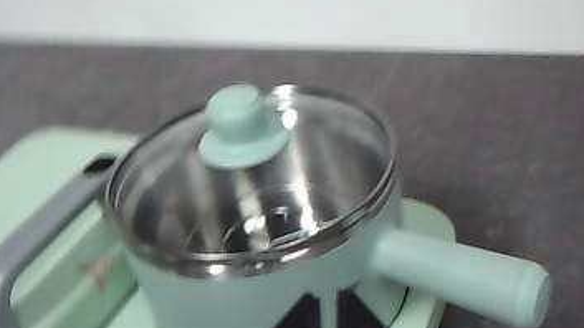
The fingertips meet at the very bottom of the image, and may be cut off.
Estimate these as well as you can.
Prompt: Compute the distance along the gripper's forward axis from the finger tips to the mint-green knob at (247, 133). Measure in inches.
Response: Estimated 9.6 in.

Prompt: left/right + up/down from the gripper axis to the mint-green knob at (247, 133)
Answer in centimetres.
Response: Go 3.9 cm left and 6.0 cm down.

